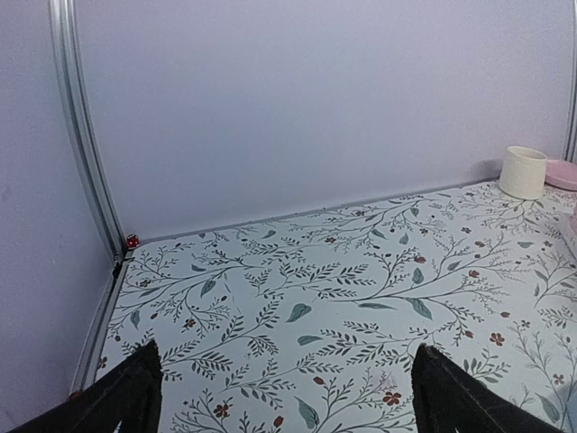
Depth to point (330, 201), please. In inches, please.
21.8

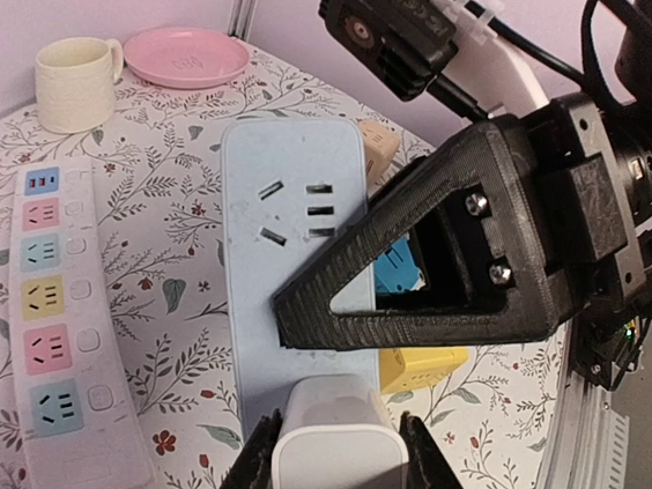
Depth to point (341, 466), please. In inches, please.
2.7

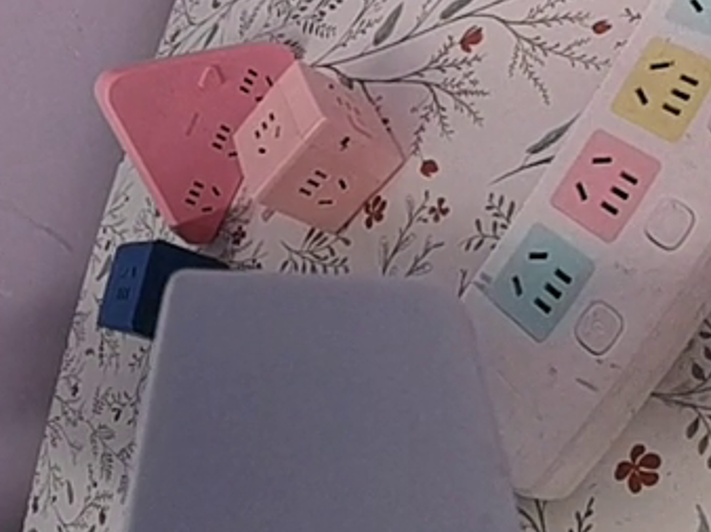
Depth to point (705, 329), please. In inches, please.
9.0

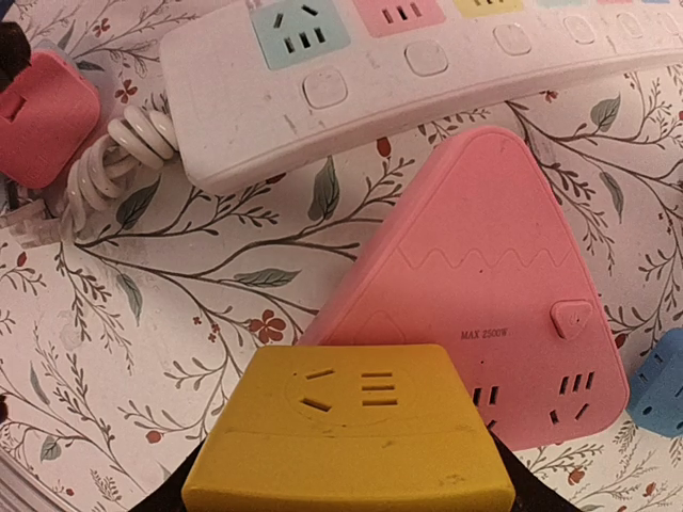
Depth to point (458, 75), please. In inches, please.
4.9

